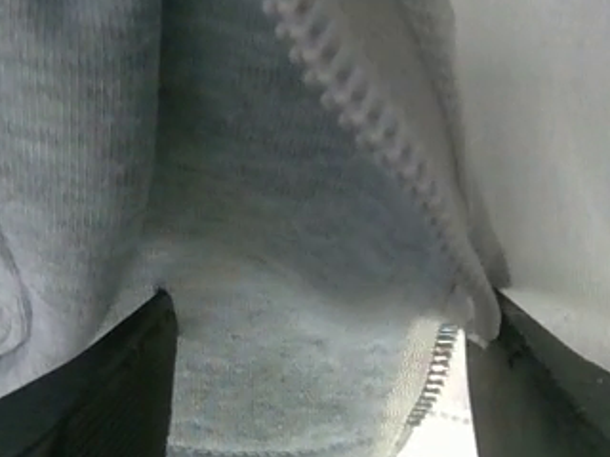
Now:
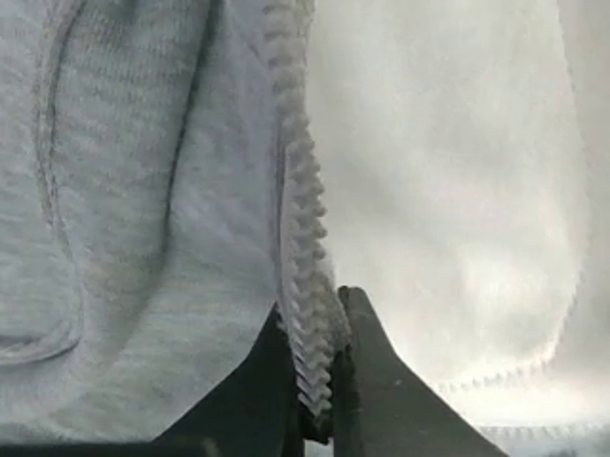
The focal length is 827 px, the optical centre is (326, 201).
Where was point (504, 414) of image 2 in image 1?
out of view
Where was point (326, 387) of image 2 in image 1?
on the gripper
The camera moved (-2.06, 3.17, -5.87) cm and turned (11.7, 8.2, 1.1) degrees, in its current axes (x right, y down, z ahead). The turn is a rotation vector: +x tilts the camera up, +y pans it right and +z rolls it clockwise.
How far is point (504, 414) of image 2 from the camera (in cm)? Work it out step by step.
In image 1: out of view, so can't triangulate
Depth ≈ 19.3 cm
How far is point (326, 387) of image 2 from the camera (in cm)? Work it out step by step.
In image 1: it moves with the camera, so can't triangulate
Depth ≈ 10.3 cm
